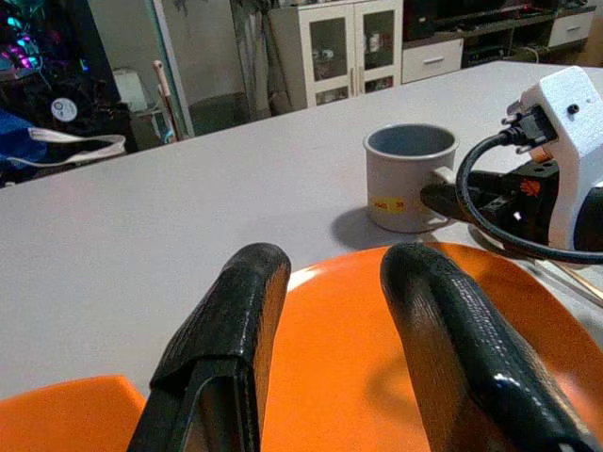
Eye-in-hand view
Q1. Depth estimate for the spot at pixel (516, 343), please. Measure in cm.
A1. about 6.2 cm

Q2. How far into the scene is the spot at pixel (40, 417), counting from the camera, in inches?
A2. about 6.7 in

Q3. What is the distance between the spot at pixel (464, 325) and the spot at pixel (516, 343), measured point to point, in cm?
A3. about 0.8 cm

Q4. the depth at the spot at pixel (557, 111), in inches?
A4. about 7.8 in

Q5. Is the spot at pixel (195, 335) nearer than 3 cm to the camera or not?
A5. no

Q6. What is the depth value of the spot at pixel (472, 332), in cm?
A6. about 6.3 cm

